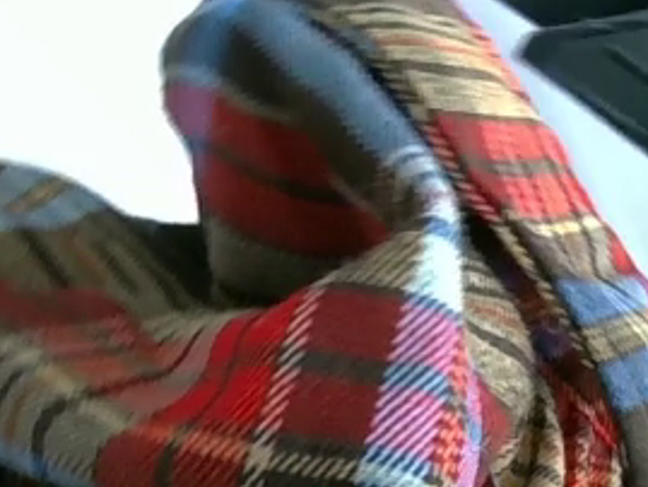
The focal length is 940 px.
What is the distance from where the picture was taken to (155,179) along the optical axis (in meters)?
0.608

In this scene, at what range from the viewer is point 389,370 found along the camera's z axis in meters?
0.108

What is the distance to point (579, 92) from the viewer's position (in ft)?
1.263

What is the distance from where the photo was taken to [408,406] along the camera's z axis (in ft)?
0.339

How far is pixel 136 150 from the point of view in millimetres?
604

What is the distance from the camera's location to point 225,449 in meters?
0.106

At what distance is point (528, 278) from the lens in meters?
0.153

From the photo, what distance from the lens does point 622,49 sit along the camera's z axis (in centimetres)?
37.5
